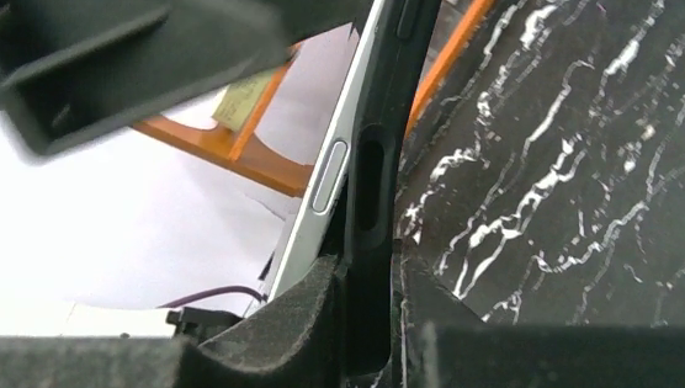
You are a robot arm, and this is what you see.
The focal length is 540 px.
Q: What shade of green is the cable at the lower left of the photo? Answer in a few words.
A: It's purple, not green.
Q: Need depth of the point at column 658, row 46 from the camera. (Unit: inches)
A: 12
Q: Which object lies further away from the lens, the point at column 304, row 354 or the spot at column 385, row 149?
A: spot at column 385, row 149
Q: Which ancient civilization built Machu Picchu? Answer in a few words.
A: The Inca civilization
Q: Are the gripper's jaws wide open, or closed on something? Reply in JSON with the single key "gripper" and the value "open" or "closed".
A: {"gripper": "closed"}
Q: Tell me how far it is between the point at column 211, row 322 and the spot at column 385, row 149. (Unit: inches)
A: 16
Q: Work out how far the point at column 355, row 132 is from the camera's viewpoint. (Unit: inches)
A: 5
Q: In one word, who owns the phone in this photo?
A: Unknown
